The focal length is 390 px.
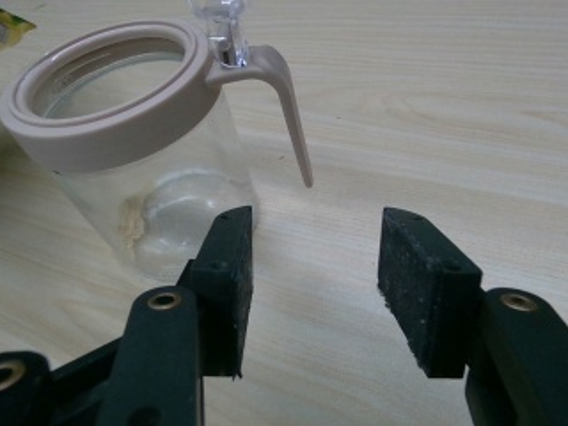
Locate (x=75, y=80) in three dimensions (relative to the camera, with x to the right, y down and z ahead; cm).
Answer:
(-9.0, -5.7, 16.6)

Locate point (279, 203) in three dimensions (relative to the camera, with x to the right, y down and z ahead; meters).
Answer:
(-0.002, -0.005, 0.212)

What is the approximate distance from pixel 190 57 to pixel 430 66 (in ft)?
0.654

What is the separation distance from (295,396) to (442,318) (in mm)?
94

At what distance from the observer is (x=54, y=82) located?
15.7cm

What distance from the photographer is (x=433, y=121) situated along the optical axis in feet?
0.770

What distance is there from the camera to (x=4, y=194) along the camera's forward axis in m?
0.254

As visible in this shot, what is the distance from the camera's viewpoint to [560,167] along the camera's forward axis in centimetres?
19.8

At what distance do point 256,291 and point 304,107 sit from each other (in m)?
0.140

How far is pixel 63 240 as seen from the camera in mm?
219

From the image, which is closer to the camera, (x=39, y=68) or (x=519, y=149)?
(x=39, y=68)

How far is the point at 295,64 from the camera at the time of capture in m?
0.300

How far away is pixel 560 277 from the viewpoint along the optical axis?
0.162 m

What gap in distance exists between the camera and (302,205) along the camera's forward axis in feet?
0.684

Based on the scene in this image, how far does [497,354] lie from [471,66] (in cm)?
25.5

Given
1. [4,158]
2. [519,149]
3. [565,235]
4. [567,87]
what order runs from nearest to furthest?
1. [565,235]
2. [519,149]
3. [567,87]
4. [4,158]

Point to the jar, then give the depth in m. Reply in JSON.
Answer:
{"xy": [139, 151], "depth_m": 0.126}

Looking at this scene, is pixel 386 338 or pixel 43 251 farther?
pixel 43 251
